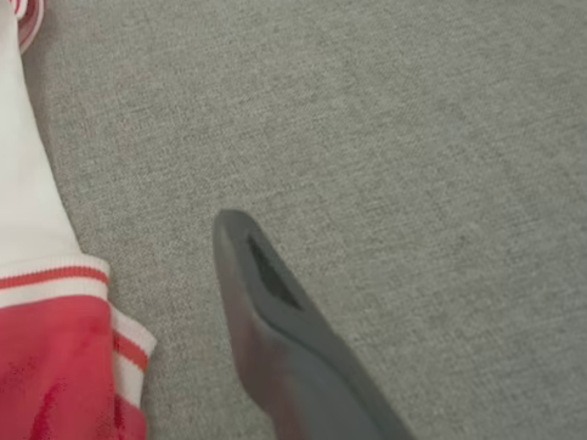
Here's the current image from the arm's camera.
**Give me the depth of the shirt at 67,412. In cm, please.**
11.5

**Ranking the spot at pixel 248,33 and the spot at pixel 122,412 by distance from the camera, which comes out farther?**
spot at pixel 248,33

**Give me the range from the camera to the spot at pixel 362,206. In cm, please.**
15.7

**Give the depth of the spot at pixel 370,29 relative to the camera. In cm, please.**
20.0

**Is the gap between the camera and the spot at pixel 269,5 smaller than 50 cm?**
Yes

**Now determine: the spot at pixel 370,407 or the spot at pixel 562,401, which is farther from the camera?**
spot at pixel 562,401

